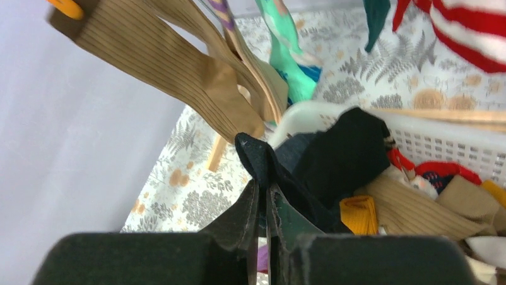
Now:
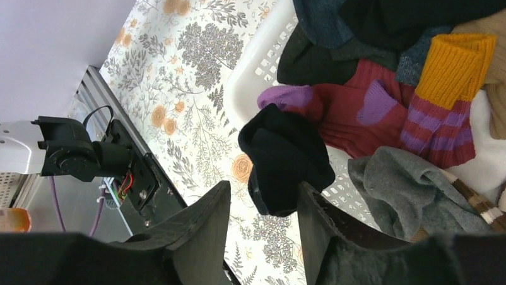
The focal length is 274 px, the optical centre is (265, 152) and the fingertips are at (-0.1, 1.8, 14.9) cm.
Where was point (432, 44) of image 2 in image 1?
[340, 206]
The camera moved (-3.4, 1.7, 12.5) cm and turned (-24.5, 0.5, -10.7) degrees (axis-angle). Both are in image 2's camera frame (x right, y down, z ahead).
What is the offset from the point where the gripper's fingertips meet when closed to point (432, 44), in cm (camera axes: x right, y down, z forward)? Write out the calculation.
In image 1: (340, 206)
Lens distortion: small
With the camera's turn undone = (340, 206) rotated by (24.5, -0.5, 10.7) degrees = (337, 101)
Parallax in x = 337 - 432 = -95 px
Pixels from centre = 337 - 265 = 72 px
Depth = (focal length * move right - pixels from centre * move ahead) / parallax = (274 * (-3.4) - 72 * 12.5) / (-95) = (-931.6 - 900) / (-95) = -1831.6 / (-95) = 19.3 cm
Right of the camera: about 12.0 cm
Down from the camera: about -7.7 cm
Offset = (right, down, depth) - fingertips = (12.0, -7.7, 19.3) - (-0.1, 1.8, 14.9) = (12.1, -9.5, 4.4) cm
Is that point where the fingertips would close? no
